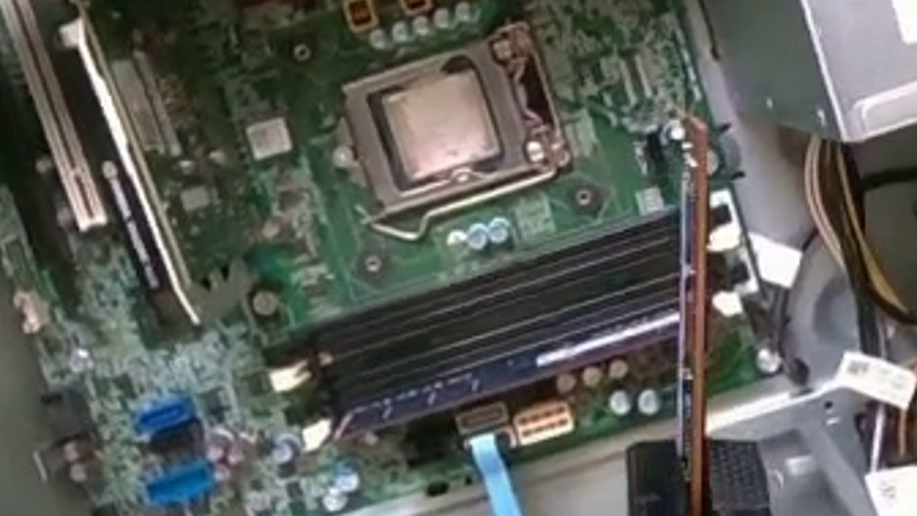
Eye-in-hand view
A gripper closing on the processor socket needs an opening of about 5 cm.
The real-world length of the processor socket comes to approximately 7 cm.
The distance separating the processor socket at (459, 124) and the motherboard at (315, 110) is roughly 5 cm.
